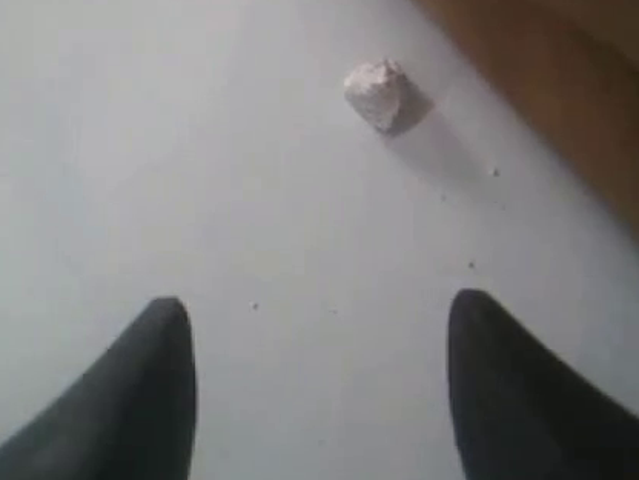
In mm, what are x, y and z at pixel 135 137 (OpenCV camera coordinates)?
(-59, -33, 239)

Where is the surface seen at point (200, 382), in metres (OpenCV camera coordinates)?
(-0.034, 0.040, 0.221)

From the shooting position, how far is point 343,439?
0.215m

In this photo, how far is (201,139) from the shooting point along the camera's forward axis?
0.237 metres

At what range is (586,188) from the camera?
222 mm

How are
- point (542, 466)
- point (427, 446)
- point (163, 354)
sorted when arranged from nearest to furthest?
point (542, 466)
point (163, 354)
point (427, 446)

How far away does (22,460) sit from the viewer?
7.6cm

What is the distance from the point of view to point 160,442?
0.373 ft

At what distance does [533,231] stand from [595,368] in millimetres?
40

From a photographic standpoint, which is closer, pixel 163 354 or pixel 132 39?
pixel 163 354

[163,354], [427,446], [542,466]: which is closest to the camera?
[542,466]

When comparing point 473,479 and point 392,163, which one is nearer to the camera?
point 473,479

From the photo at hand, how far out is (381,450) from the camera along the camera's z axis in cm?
21.3

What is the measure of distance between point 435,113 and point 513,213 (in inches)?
1.51

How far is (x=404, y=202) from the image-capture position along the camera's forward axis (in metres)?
0.226

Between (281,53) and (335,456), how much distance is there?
12.3cm

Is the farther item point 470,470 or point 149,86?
point 149,86

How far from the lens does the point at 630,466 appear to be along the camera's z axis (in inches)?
3.22

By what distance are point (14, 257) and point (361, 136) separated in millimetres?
113

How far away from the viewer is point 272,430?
21.7 centimetres

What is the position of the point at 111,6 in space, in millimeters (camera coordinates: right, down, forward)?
(-71, -79, 251)

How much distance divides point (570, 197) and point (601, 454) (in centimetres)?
14.9

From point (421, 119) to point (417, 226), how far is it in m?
0.034
